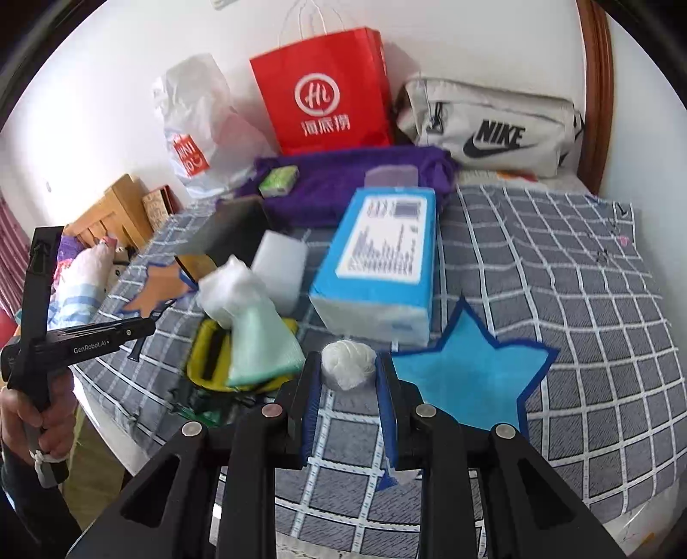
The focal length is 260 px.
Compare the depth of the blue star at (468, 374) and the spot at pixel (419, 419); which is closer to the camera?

The spot at pixel (419, 419)

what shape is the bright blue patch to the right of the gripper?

It's a five-pointed star.

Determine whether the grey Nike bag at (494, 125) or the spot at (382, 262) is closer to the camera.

The spot at (382, 262)

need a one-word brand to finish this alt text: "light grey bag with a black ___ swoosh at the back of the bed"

Nike

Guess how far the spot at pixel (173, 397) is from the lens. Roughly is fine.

About 21 cm

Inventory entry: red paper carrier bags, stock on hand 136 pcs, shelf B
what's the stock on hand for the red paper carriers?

136 pcs

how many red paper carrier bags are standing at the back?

just one

